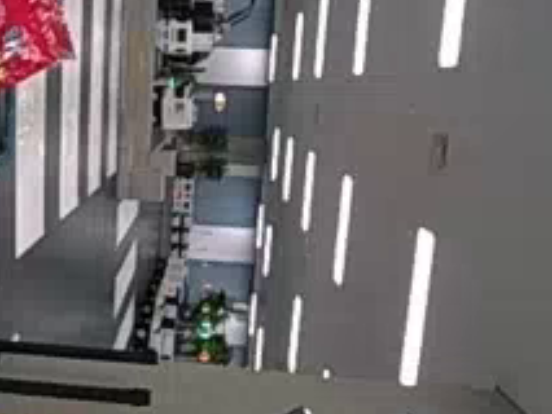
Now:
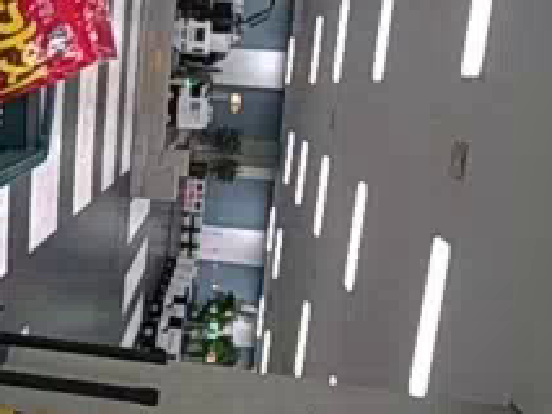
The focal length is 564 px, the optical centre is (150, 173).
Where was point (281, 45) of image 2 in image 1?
[263, 43]
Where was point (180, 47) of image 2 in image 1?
[162, 48]
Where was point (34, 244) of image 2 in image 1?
[22, 250]
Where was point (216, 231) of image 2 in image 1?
[206, 230]
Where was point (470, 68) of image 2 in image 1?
[447, 59]
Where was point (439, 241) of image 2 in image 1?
[424, 233]
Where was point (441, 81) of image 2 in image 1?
[420, 73]
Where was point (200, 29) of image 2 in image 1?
[182, 29]
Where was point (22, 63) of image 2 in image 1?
out of view
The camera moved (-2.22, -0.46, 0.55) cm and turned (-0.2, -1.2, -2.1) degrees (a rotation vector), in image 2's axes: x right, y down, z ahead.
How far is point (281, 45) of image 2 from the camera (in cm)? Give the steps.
Same point in image 1: (263, 43)
Lens distortion: small
Without the rotation = (263, 43) rotated by (0.2, 1.2, 2.1) degrees = (280, 45)
Parallax in x = 280 − 281 = -1 px, too small to triangulate
Depth ≈ 1257.4 cm
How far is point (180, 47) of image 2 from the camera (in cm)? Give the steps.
Same point in image 1: (162, 48)
Lens distortion: small
Without the rotation = (162, 48) rotated by (0.2, 1.2, 2.1) degrees = (178, 47)
Parallax in x = 178 − 180 = -2 px, too small to triangulate
Depth ≈ 915.1 cm
